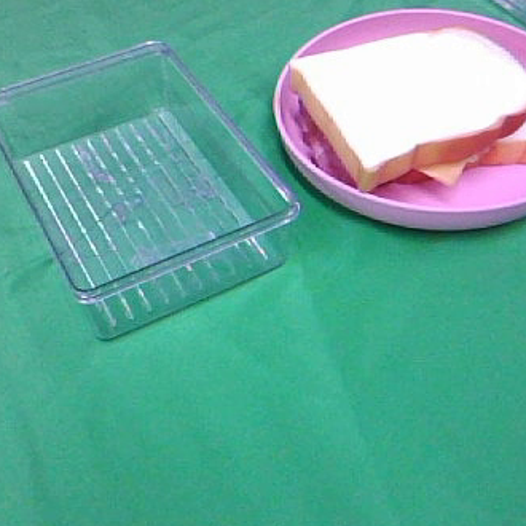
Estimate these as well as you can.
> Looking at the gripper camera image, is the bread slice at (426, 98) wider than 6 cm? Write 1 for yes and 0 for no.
1
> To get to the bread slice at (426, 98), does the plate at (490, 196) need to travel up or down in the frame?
Up
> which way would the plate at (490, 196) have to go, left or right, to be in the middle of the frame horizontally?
Left
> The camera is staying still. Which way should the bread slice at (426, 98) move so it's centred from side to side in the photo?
Left
